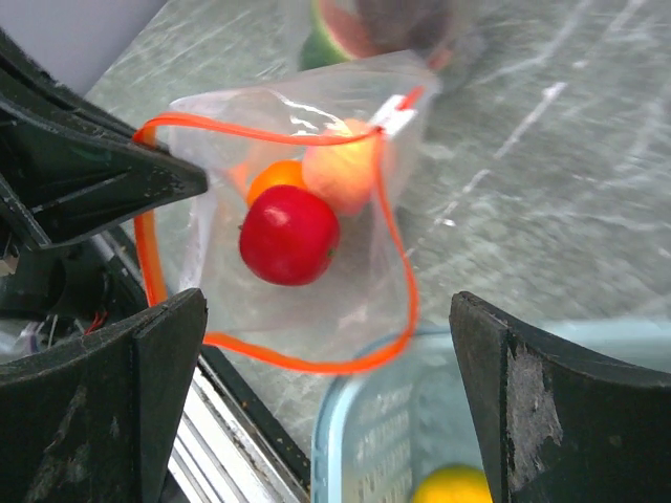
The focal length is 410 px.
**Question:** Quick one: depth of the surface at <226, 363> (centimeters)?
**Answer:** 43 cm

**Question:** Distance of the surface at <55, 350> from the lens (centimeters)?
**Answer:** 9 cm

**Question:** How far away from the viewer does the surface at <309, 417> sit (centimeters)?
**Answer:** 39 cm

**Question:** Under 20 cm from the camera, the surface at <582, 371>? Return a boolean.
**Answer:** true

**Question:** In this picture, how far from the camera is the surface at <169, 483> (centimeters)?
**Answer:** 41 cm

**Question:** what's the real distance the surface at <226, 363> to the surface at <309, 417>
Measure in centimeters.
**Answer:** 11 cm

